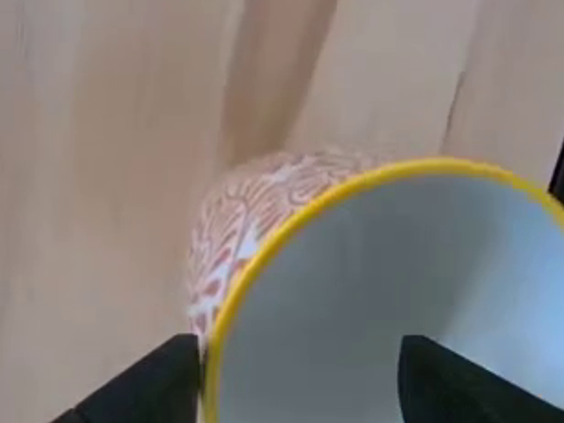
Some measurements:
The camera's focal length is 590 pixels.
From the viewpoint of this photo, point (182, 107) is 19.7 cm away.
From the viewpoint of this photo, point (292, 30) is 20.2 cm away.
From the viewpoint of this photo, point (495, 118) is 22.8 cm away.
